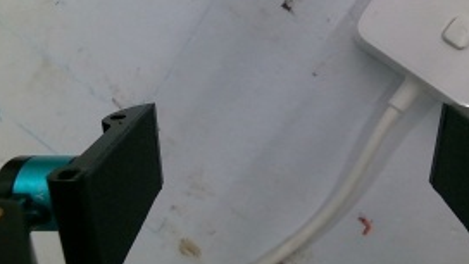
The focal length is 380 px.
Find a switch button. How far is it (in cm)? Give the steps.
Pixel: (461, 30)
Edges: (453, 45), (467, 17)
Size in pixels = sqrt((467 - 453)^2 + (45 - 17)^2) = 31 px
Real size: about 1.4 cm
Depth = focal length * real size / size in pixels = 380 * 1.4 / 31 = 17.2 cm
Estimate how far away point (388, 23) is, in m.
0.18
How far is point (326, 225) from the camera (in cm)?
22.4
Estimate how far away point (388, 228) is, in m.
0.22
